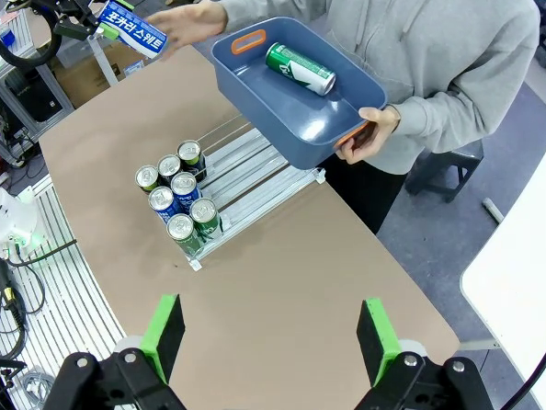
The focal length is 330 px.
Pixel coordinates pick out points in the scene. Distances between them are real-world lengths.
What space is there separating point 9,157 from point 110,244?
5.380 feet

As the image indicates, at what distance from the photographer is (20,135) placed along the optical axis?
1636 mm

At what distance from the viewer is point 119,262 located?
0.718 meters

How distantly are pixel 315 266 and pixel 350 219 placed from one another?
0.470 ft

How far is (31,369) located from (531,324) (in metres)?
1.436

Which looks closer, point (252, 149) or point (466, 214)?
point (252, 149)

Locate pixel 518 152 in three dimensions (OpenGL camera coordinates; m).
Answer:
(1.836, 0.403, -1.967)

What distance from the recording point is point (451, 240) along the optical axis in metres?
1.714

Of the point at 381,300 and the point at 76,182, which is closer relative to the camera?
the point at 381,300

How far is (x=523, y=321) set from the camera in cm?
67.1

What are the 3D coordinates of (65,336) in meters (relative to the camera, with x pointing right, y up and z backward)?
(-0.587, -0.373, -0.757)

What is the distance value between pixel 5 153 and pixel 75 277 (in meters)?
1.478

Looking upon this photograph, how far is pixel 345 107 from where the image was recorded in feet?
2.000

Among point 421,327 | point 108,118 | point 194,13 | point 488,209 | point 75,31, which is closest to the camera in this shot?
point 75,31

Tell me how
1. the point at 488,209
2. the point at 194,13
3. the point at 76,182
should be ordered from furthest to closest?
the point at 488,209, the point at 76,182, the point at 194,13

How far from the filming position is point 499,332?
0.664 m

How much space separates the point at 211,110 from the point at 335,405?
80.5 centimetres

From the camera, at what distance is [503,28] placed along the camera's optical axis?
0.395 m

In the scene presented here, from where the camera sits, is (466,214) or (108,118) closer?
(108,118)

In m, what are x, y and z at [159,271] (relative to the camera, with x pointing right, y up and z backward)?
(-0.258, -0.151, -0.712)

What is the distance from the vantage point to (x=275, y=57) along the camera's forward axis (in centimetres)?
58.3

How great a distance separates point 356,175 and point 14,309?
1.124 meters

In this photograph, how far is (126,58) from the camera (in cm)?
188.4
